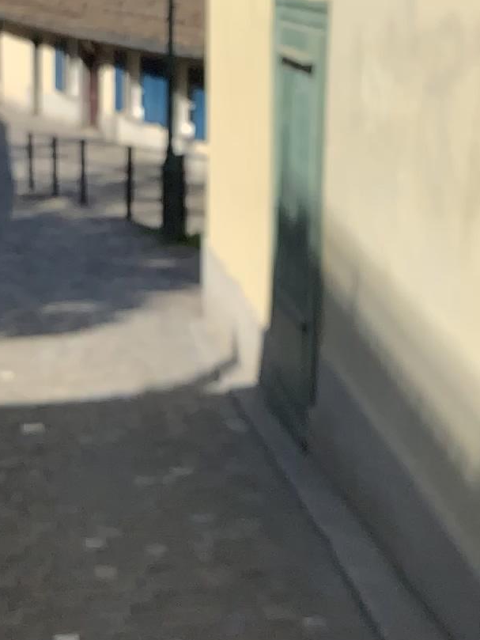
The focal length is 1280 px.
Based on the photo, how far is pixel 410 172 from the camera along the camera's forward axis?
3801 millimetres

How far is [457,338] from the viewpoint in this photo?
336 cm

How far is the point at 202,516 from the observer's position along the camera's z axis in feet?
15.5

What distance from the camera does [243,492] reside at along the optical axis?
5034 mm

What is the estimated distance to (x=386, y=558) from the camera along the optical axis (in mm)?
4001

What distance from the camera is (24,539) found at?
177 inches
